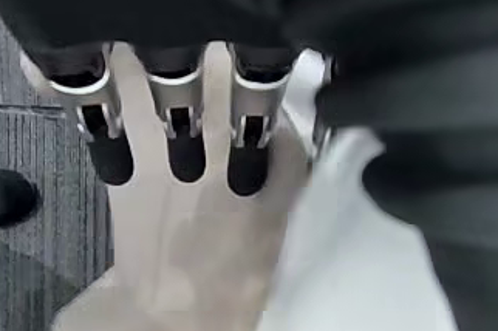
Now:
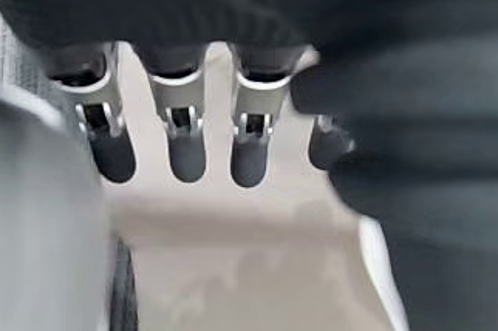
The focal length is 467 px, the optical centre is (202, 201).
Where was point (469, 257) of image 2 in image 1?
on the gripper
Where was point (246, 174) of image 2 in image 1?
on the gripper
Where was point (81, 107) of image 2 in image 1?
on the gripper
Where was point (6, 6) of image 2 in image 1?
on the gripper
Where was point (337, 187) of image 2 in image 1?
on the gripper
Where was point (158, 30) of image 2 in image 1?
on the gripper
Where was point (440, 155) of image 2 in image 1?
on the gripper
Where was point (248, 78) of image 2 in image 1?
on the gripper
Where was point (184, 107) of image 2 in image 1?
on the gripper
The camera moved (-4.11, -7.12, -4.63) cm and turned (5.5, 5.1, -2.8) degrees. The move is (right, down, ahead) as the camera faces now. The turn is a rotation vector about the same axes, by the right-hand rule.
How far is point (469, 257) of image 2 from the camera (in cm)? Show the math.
Same point in image 1: it moves with the camera, so can't triangulate
Estimated depth ≈ 6.5 cm
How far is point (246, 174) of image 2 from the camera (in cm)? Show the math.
Same point in image 1: it moves with the camera, so can't triangulate
Estimated depth ≈ 17.6 cm
